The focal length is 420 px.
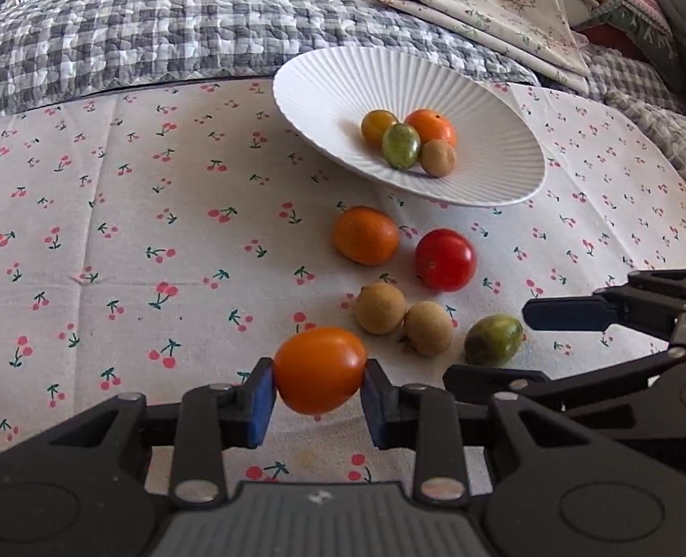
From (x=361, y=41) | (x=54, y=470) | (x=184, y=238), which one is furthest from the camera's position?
(x=361, y=41)

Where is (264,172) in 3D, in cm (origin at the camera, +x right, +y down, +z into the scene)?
(-5.5, -7.4, 28.1)

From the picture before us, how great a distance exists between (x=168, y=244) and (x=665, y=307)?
0.877 ft

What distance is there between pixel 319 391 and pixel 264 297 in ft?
0.305

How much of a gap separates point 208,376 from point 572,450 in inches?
6.54

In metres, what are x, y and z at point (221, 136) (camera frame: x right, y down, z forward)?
(-0.093, -0.109, 0.298)

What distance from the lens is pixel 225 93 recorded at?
0.336 m

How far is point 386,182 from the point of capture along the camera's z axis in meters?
0.225

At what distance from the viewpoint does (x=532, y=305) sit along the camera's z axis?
8.44 inches

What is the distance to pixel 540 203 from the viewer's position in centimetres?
32.0

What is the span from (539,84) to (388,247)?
0.387 meters

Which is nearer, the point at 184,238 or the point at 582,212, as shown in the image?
the point at 184,238

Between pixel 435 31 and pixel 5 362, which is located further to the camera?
pixel 435 31

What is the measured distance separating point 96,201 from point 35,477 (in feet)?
0.784

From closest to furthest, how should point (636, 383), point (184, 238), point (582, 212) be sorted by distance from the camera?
1. point (636, 383)
2. point (184, 238)
3. point (582, 212)

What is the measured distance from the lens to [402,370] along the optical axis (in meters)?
0.208

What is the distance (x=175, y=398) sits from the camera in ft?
0.590

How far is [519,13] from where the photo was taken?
1.653 feet

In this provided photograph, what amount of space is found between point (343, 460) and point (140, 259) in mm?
158

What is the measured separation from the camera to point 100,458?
0.062 meters

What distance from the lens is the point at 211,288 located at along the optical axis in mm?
221

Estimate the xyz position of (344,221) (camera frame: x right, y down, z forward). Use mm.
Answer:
(1, -32, 231)

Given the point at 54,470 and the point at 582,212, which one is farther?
the point at 582,212
